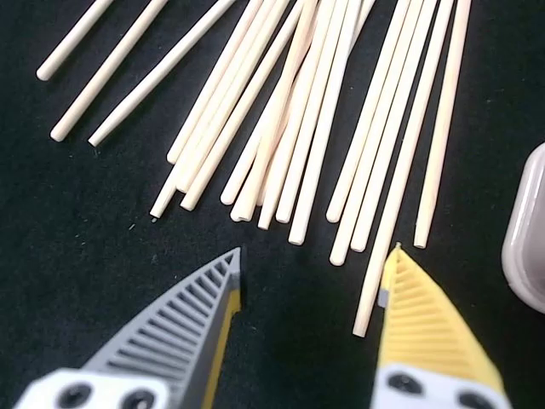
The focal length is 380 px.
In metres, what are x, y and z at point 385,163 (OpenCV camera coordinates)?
(0.051, -0.019, 0.174)

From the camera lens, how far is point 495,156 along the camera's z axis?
173mm

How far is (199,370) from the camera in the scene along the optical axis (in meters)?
0.088

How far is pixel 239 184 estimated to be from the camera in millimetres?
173

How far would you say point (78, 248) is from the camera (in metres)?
0.171

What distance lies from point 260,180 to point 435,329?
10.1cm

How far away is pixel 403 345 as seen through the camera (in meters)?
0.085

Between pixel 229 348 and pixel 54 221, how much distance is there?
0.098m

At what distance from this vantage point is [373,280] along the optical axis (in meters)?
0.160

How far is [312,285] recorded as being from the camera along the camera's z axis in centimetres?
16.1

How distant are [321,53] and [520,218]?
4.55 inches

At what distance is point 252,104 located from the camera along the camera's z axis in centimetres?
18.6

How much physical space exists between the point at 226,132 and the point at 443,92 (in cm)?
10.3

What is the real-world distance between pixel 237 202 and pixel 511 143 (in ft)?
0.416

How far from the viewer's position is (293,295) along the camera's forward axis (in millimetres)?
160

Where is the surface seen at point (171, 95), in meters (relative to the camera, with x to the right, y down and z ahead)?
(-0.049, -0.054, 0.190)

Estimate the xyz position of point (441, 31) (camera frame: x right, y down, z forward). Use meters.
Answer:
(0.083, -0.085, 0.189)

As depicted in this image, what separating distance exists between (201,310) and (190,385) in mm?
25
